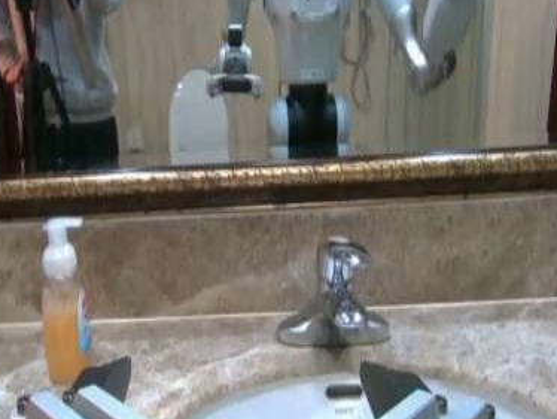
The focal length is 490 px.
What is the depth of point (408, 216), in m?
0.574
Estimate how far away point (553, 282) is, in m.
0.596
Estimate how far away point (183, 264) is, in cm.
59.3
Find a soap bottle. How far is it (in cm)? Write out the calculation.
Pixel: (64, 313)
Endpoints: (42, 301), (85, 301)
Span in the image = 85 - 42 = 43 px
True span ≈ 4.4 cm
Distance = focal length * true span / span in the image = 490 * 4.4 / 43 = 50.1 cm
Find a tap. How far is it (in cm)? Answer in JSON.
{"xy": [335, 298], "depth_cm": 49.9}
